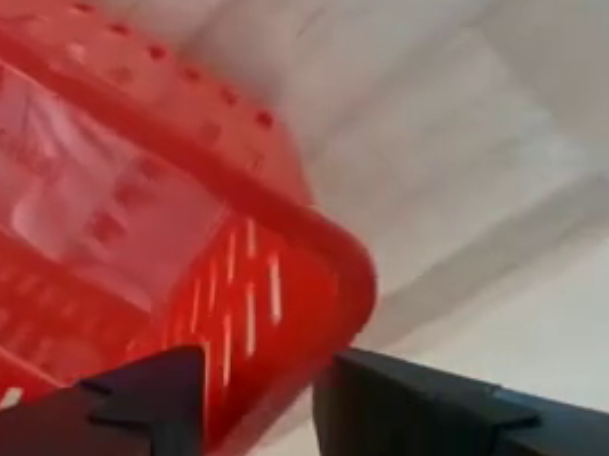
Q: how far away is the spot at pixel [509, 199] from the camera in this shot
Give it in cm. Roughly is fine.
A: About 14 centimetres
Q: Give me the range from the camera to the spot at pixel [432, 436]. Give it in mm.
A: About 74 millimetres
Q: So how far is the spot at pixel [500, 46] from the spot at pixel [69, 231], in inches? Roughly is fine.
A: About 4 inches
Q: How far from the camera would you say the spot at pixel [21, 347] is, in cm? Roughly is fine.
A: About 17 centimetres
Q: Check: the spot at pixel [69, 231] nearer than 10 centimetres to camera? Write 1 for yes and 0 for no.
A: 0
